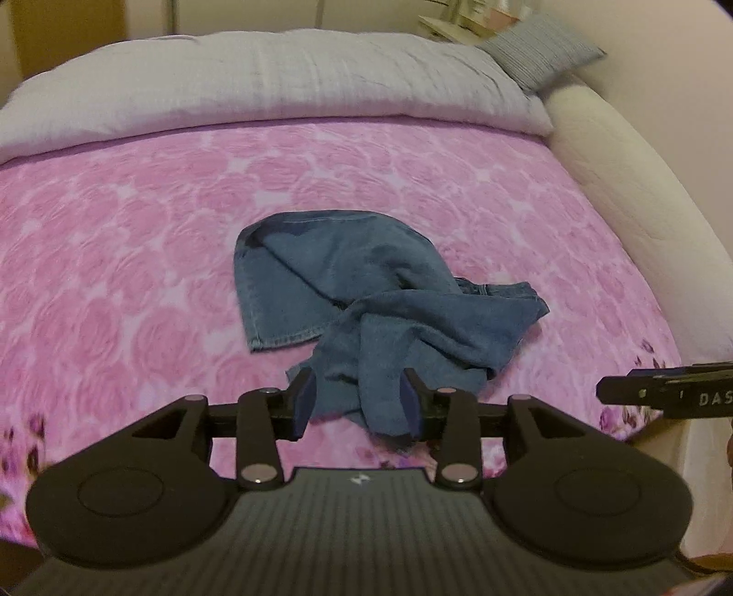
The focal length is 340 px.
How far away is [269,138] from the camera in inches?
28.84

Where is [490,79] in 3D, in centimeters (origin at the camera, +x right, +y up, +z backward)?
(42.1, 69.2, -88.2)

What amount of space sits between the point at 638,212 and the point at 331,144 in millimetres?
868

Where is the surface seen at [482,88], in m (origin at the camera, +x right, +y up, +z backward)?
(0.376, 0.632, -0.864)

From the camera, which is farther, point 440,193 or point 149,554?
point 440,193

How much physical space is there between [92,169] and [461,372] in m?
0.884

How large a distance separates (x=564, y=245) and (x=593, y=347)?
10.84 inches

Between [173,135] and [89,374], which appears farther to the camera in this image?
[173,135]

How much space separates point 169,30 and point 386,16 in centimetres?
123.9

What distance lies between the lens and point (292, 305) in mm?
515

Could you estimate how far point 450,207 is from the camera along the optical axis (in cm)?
71.5

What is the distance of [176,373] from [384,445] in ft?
0.990

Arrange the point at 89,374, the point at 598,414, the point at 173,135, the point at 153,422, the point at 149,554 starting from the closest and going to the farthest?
the point at 149,554 < the point at 153,422 < the point at 89,374 < the point at 598,414 < the point at 173,135

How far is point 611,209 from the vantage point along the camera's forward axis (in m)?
0.801

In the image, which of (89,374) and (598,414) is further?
(598,414)

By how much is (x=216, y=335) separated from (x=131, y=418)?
0.179 metres

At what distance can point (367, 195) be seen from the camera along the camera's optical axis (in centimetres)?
68.5

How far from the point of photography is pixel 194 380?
42.6 centimetres

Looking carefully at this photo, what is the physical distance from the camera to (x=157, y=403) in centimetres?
39.5

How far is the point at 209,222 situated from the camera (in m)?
0.578

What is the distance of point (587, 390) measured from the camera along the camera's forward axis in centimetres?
51.9

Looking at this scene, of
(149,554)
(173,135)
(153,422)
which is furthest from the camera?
(173,135)

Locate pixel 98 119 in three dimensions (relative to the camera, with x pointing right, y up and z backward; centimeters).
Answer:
(-65.3, 44.2, -59.2)
